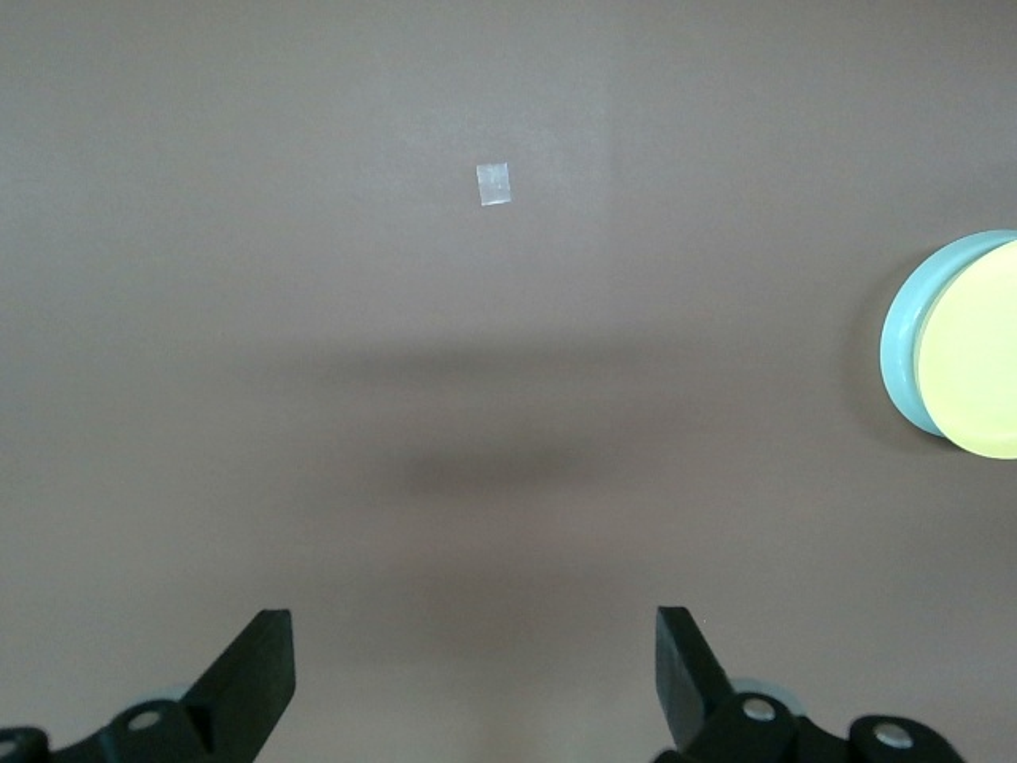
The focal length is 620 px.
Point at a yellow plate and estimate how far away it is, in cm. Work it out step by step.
Position in the image: (965, 364)
Opposite edges: (966, 267), (966, 449)
Size in pixels = 449 - 267 = 182 px
Real size: about 15.1 cm
Distance from the camera = focal length * real size / size in pixels = 620 * 15.1 / 182 = 51.4 cm
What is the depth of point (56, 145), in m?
0.472
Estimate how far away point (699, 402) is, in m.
0.530
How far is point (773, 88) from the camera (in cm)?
47.7
